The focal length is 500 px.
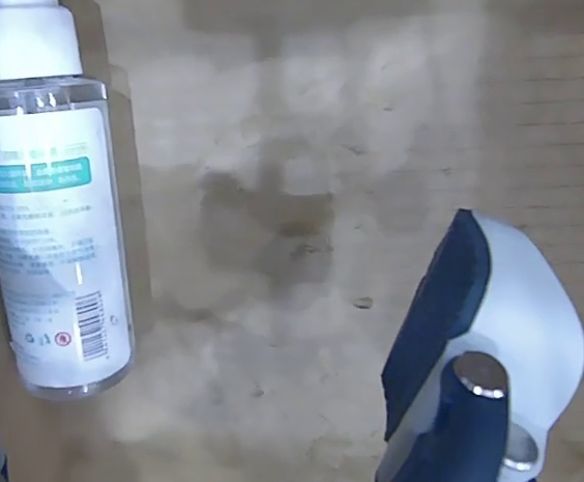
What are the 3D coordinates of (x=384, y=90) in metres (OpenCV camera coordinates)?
(0.029, -0.046, 0.161)

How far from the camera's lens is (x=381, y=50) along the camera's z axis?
15.7 cm

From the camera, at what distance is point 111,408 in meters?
0.204

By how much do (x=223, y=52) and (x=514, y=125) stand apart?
0.312 ft

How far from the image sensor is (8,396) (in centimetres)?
16.6

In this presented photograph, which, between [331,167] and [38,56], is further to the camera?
[331,167]

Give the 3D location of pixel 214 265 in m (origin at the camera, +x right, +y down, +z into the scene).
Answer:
(-0.029, 0.011, 0.182)

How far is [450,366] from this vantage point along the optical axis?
85mm

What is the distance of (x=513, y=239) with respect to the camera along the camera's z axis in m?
0.101

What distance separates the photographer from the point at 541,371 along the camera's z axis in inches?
3.53

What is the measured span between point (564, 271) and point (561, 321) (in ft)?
0.334

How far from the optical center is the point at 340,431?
204 mm

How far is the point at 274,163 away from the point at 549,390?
0.344 ft

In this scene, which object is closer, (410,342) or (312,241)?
(410,342)

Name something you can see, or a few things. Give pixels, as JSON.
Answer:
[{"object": "clear spray bottle", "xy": [48, 230]}]

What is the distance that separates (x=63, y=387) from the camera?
157mm

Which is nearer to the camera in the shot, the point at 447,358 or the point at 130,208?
the point at 447,358

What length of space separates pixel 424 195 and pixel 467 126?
2.6 cm
